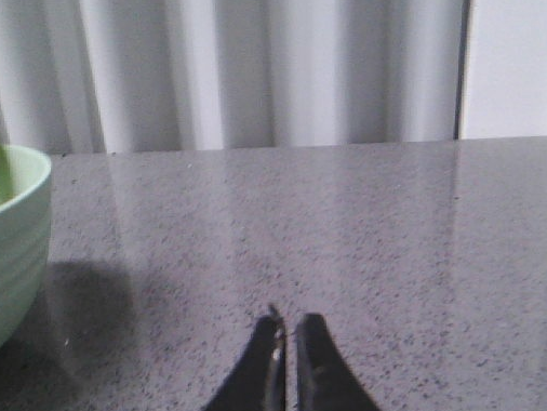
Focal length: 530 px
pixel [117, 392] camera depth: 10.1 in
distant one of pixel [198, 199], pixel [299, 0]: Pixel [299, 0]
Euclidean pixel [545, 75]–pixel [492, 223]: 11.9 in
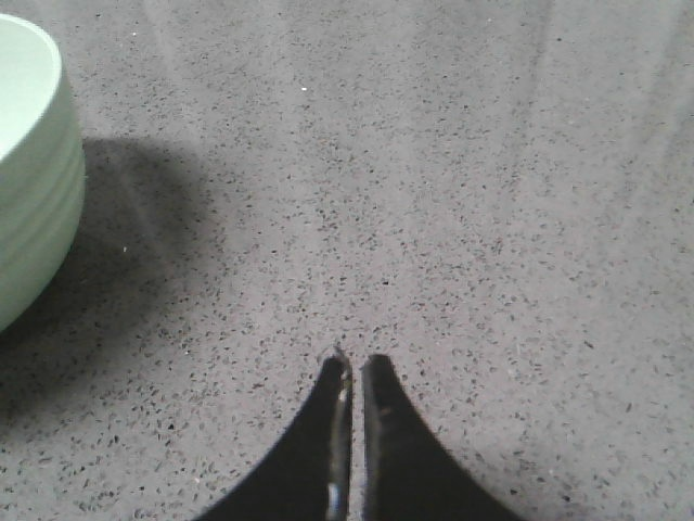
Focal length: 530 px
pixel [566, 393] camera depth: 8.0 in
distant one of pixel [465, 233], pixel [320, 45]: Pixel [320, 45]
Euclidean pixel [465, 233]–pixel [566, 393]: 3.6 in
